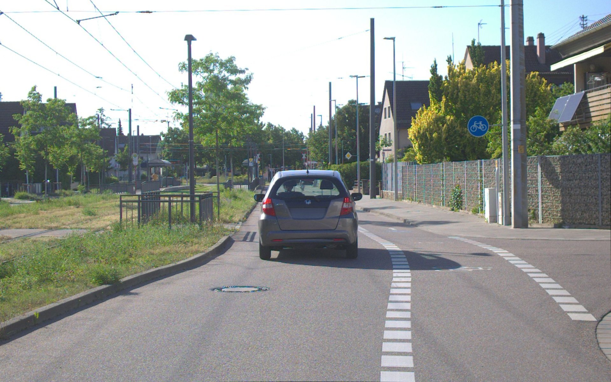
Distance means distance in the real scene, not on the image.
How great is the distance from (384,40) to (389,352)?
192 ft

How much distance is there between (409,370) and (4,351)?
133 inches

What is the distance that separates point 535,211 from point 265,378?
863 inches

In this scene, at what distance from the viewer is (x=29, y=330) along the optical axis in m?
10.0

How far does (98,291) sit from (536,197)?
18207 millimetres

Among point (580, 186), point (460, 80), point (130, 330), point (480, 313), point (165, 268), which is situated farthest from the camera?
point (460, 80)

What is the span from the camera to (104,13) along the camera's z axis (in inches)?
1137

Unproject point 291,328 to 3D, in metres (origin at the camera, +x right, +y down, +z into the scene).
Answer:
(-0.12, 1.36, 10.59)

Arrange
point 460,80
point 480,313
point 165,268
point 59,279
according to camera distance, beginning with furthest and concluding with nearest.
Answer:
1. point 460,80
2. point 165,268
3. point 59,279
4. point 480,313

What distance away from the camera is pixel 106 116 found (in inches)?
2825

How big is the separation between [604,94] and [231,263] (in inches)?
924

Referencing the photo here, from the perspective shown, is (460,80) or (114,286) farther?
(460,80)

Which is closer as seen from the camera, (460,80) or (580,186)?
(580,186)

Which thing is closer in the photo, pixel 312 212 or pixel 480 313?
pixel 480 313

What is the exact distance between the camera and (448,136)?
54310 mm

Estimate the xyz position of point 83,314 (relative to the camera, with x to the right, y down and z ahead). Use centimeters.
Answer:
(-233, 134, 1154)

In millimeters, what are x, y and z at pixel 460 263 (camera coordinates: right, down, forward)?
(2512, 1222, 17496)

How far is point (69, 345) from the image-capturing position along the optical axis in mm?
9432

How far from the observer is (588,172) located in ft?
91.3

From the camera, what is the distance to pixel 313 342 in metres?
9.77

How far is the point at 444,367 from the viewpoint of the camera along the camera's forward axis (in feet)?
28.0

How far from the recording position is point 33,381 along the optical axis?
784 centimetres

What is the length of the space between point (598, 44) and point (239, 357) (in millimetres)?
33274
